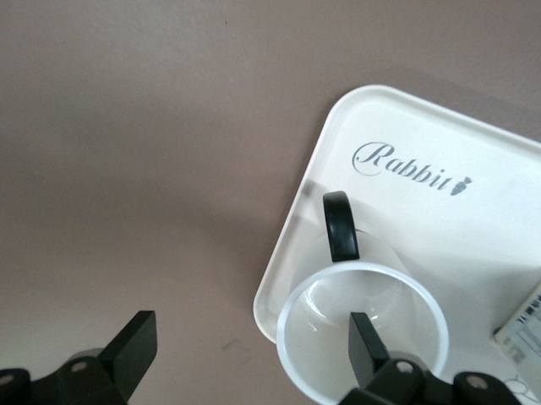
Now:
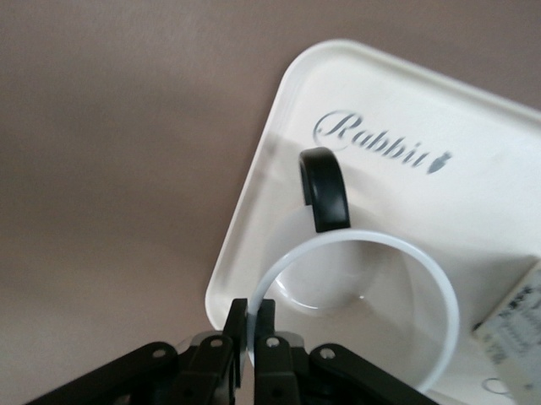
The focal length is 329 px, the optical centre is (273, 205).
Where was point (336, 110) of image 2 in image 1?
[372, 142]
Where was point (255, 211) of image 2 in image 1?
[300, 227]
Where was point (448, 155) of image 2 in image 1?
[469, 180]
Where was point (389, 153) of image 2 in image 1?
[417, 178]
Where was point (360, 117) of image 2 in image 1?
[392, 147]
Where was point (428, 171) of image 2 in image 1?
[452, 193]
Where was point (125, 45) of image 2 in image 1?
[191, 85]
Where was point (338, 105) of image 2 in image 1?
[374, 137]
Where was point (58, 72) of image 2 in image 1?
[131, 107]
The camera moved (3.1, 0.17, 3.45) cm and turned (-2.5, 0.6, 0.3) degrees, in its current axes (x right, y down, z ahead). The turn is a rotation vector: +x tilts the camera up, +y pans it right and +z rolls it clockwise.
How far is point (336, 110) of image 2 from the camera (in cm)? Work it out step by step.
Match in image 1: (372, 142)
Lens distortion: small
Corrected for the turn = (372, 142) rotated by (2.5, -0.6, -0.3) degrees = (369, 127)
Shift in x = 369 - 336 = 33 px
Pixels from centre = 369 - 273 = 96 px
Depth = (focal length * move right - pixels from centre * move ahead) / shift = (329 * 3.1 - 96 * 3.45) / 33 = (1019.9 - 331.2) / 33 = 688.7 / 33 = 20.9 cm
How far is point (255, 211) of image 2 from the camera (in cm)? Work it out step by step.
Match in image 1: (300, 227)
Lens distortion: small
Corrected for the turn = (300, 227) rotated by (2.5, -0.6, -0.3) degrees = (297, 212)
Shift in x = 297 - 255 = 42 px
Pixels from centre = 297 - 273 = 24 px
Depth = (focal length * move right - pixels from centre * move ahead) / shift = (329 * 3.1 - 24 * 3.45) / 42 = (1019.9 - 82.8) / 42 = 937.1 / 42 = 22.3 cm
